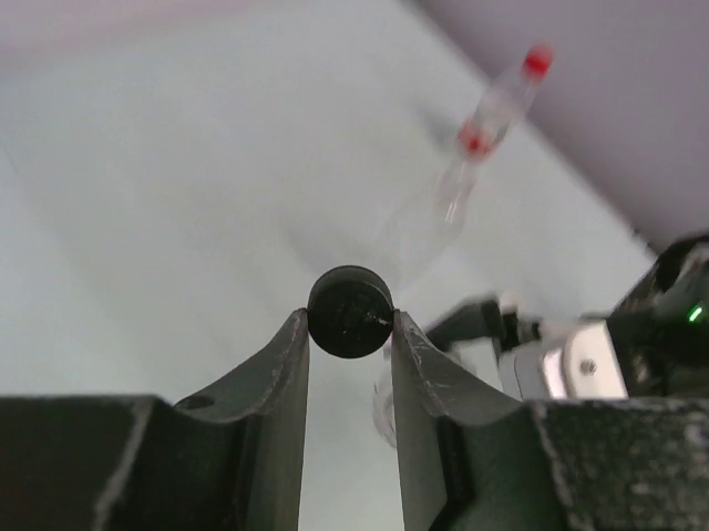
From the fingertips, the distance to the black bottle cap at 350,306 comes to 1.1 cm.
